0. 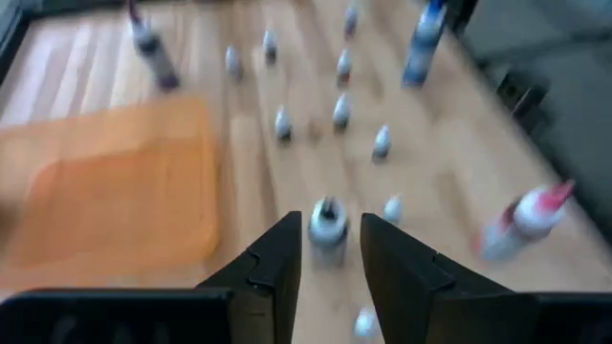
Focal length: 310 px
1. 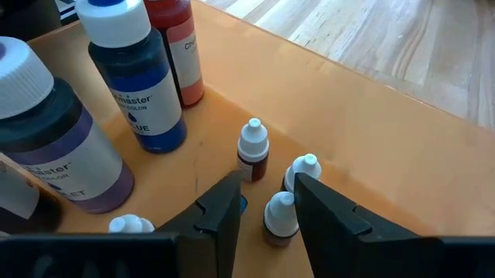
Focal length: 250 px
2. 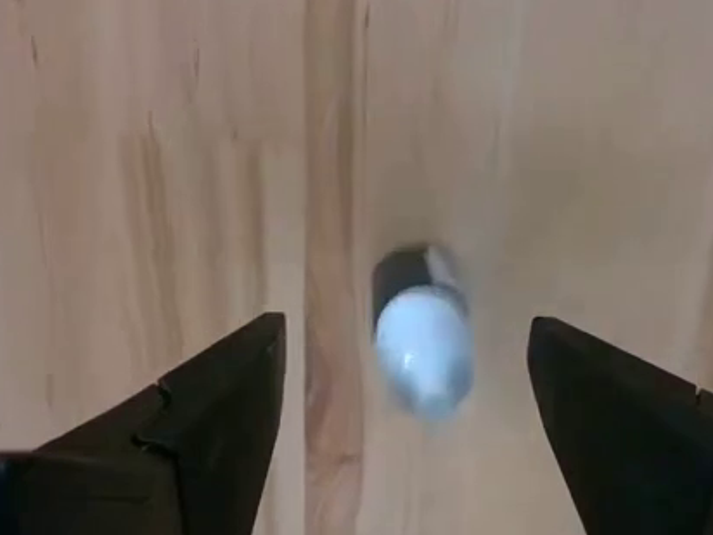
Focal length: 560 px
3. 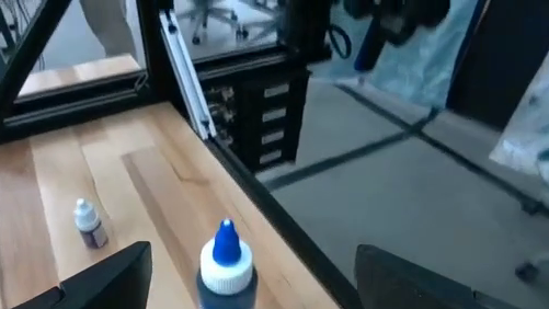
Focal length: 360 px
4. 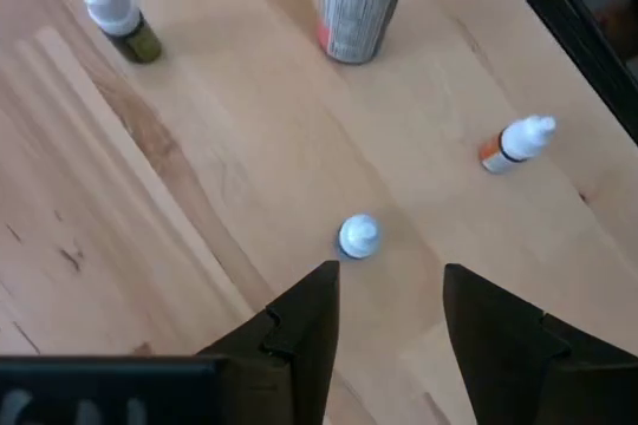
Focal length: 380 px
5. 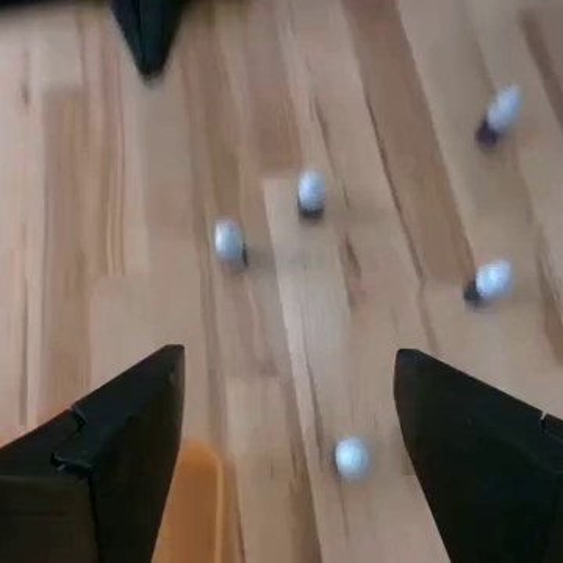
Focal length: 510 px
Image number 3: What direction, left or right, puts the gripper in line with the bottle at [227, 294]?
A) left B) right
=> A)
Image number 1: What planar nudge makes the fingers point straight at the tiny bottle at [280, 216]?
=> Right: 0.004 m, then down: 0.016 m.
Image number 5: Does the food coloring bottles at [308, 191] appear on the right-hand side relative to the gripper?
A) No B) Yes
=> B)
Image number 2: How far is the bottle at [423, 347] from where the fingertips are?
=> 0.008 m.
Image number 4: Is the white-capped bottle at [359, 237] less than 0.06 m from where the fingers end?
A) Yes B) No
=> A)
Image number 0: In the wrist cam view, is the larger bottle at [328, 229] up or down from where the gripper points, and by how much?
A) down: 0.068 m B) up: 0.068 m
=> A)
